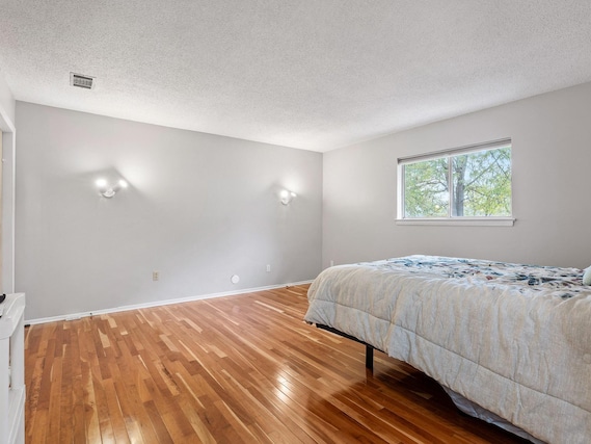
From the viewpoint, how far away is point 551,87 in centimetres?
298

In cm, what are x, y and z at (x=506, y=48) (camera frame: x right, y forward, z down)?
(160, 232, -131)

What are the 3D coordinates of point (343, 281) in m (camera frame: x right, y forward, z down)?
(0.37, 2.40, 0.45)

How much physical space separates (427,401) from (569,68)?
2936 millimetres

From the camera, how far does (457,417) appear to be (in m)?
1.80

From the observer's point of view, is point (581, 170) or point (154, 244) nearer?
point (581, 170)

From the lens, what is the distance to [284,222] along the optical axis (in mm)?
5500

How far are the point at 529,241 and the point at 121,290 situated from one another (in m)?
4.80

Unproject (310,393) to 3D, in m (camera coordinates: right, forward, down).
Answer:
(0.10, 2.09, 1.14)

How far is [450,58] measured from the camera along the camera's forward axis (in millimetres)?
2504

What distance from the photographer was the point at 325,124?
14.0 feet

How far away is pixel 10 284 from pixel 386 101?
4.35 metres

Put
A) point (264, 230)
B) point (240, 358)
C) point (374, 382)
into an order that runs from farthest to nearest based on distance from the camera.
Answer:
point (264, 230), point (240, 358), point (374, 382)

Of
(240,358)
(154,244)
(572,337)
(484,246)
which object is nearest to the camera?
(572,337)

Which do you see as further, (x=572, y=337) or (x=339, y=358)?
(x=339, y=358)

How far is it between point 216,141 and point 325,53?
2.75m

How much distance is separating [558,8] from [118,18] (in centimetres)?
278

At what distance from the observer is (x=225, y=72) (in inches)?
111

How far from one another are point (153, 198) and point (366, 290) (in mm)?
3306

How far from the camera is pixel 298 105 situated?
3.60 meters

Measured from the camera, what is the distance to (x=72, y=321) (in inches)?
145

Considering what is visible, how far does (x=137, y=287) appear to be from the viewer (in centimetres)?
421

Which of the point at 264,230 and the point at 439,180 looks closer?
the point at 439,180
